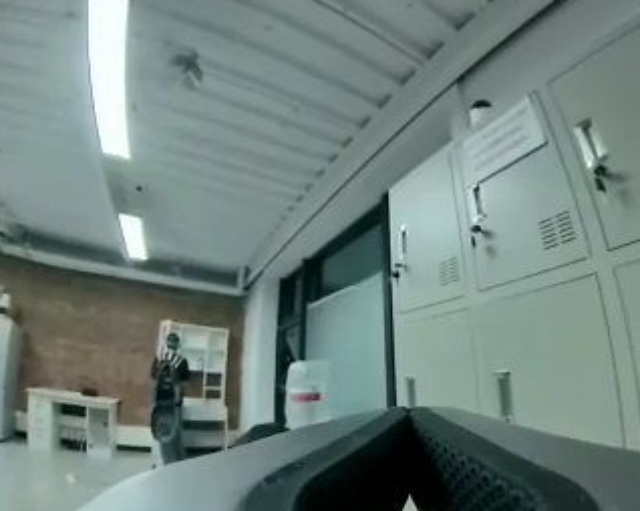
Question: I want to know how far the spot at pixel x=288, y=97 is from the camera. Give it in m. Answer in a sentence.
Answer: The range from the camera to the spot at pixel x=288, y=97 is 1.95 m.

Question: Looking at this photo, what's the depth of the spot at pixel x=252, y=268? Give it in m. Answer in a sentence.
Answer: Looking through the camera, the spot at pixel x=252, y=268 is about 4.89 m away.

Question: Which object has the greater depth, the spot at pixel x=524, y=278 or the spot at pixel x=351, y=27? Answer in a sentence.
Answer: Of the two, the spot at pixel x=524, y=278 and the spot at pixel x=351, y=27, the farther is the spot at pixel x=351, y=27.

